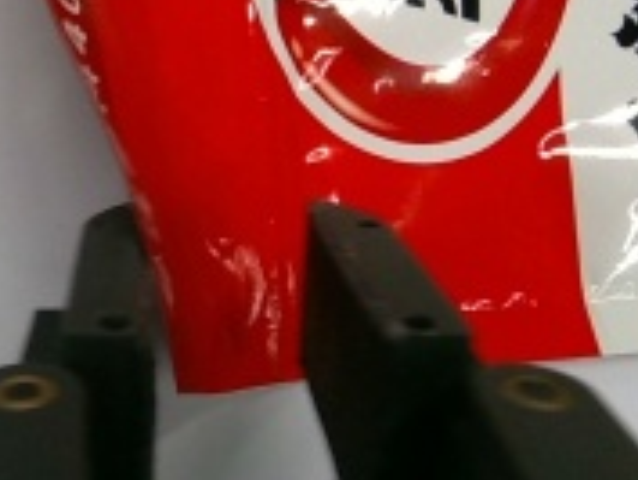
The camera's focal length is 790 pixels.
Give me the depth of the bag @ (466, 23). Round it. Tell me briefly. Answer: 14 centimeters.
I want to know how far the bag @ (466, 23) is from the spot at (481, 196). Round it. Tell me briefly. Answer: ~3 centimeters
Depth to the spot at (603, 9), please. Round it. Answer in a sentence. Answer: I'd estimate 15 centimeters.
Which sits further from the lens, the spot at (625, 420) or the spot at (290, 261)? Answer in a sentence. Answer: I think the spot at (625, 420).
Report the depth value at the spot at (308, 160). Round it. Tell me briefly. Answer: Looks like 13 centimeters.
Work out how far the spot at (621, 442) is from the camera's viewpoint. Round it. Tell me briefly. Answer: About 7 centimeters.
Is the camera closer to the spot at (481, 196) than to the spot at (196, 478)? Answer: no
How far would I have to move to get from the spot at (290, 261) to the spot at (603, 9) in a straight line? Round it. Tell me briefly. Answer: 8 centimeters or so.
